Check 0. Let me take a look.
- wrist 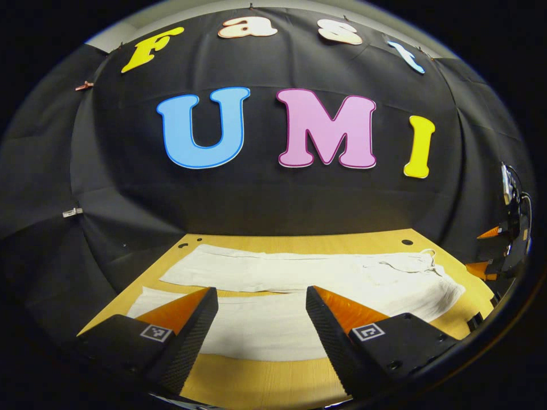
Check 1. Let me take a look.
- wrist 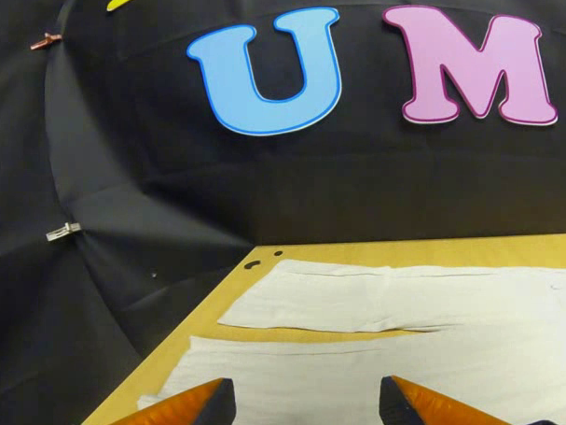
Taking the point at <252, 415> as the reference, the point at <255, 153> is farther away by 15.5 inches.
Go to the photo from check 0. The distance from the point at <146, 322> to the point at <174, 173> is 24.7 inches.
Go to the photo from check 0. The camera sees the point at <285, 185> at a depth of 23.8 inches.
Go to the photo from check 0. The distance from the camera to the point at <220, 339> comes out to 9.6 inches.
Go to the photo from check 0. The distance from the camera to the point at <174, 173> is 23.0 inches.
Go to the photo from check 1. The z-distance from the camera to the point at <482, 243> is 23.2 inches.
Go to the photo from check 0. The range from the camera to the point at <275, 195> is 24.5 inches.
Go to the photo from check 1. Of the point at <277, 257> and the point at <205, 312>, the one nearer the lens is the point at <205, 312>.
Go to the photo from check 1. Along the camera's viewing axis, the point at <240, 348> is 15.9 inches out.
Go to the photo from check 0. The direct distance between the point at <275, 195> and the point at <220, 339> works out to 20.1 inches.
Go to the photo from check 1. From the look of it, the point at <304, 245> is 31.2 inches from the camera.
